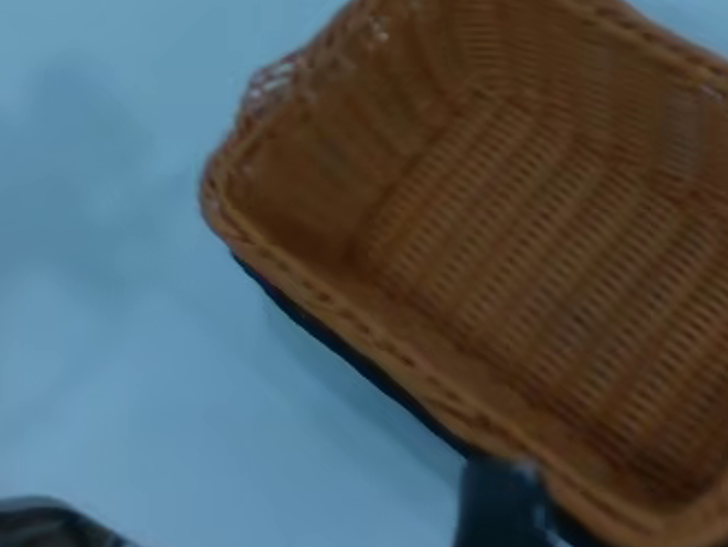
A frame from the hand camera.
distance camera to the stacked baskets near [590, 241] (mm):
676
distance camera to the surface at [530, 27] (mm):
666
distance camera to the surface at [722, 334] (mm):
637
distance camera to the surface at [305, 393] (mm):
717
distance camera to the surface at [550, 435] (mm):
634
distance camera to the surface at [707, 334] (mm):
639
